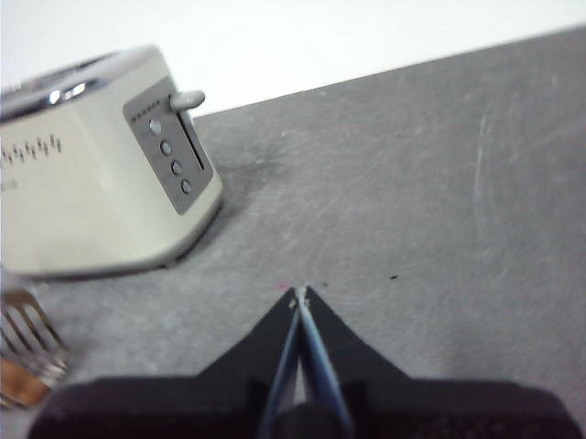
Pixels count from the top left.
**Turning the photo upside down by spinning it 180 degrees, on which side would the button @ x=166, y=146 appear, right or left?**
right

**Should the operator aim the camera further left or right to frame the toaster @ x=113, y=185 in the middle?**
left

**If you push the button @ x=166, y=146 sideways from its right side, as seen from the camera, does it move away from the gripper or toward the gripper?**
away from the gripper

